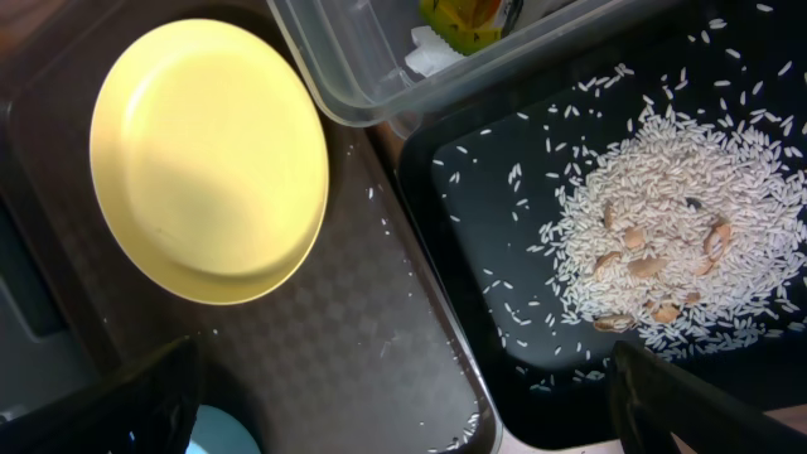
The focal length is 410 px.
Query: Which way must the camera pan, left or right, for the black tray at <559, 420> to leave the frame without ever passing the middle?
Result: left
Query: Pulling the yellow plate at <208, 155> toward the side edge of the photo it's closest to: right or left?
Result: left
